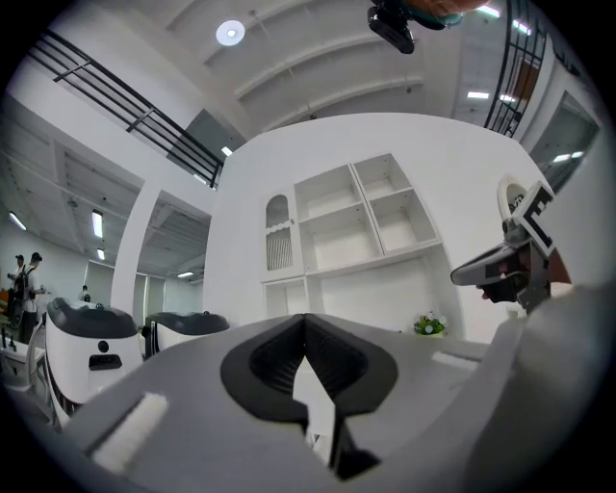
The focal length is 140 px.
> Which sits further from the lens, the spot at column 356, row 260 or the spot at column 301, row 201?
The spot at column 301, row 201.
> From the spot at column 301, row 201, how far is the spot at column 186, row 294? Answer in centimeters.
664.6 centimetres.
> What distance separates the spot at column 186, row 294 from the camera? Answer in centimeters.
485.6 centimetres.
> is the camera less than 200 centimetres away from the spot at column 263, row 124
No.
